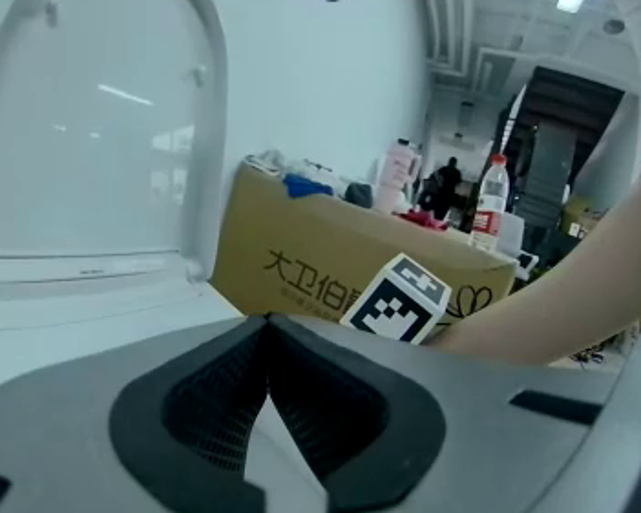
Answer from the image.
(1) Are the camera and the spot at pixel x=459, y=112 separated by more than 230 cm? (yes/no)
Solution: yes
(2) Depth comparison between the spot at pixel x=210, y=265 and the spot at pixel x=417, y=167: which is farther? Answer in a sentence.
Solution: Between the spot at pixel x=210, y=265 and the spot at pixel x=417, y=167, the greater distance from the camera belongs to the spot at pixel x=417, y=167.
(3) Which is more close to camera, the spot at pixel x=251, y=176 or the spot at pixel x=194, y=4? Answer in a sentence.
Solution: Of the two, the spot at pixel x=251, y=176 and the spot at pixel x=194, y=4, the one nearest the camera is the spot at pixel x=194, y=4.
(4) Let me know whether the spot at pixel x=335, y=163 is farther from the camera than 200 cm. (yes/no)
Solution: no
(5) Please tell me the depth of the spot at pixel x=446, y=0 as seen from the camera. In centimeters, please. Answer in a sentence.
Solution: Along the camera's viewing axis, the spot at pixel x=446, y=0 is 173.1 cm out.
